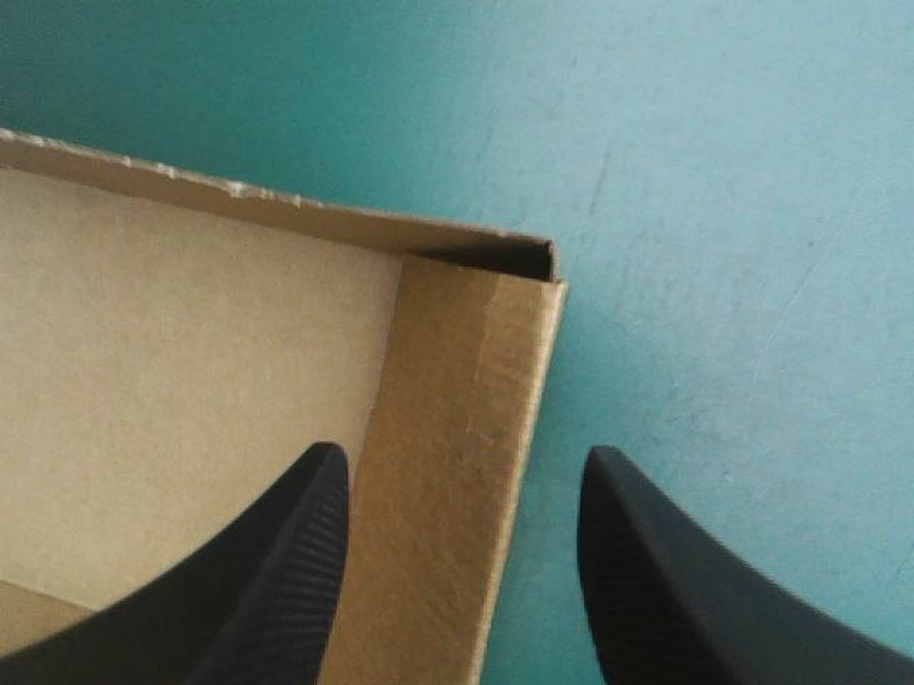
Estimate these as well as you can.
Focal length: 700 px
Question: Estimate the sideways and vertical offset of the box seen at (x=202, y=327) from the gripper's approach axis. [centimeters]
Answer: Left 10.7 cm; down 3.8 cm.

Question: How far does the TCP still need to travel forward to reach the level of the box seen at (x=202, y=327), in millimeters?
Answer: 170 mm.

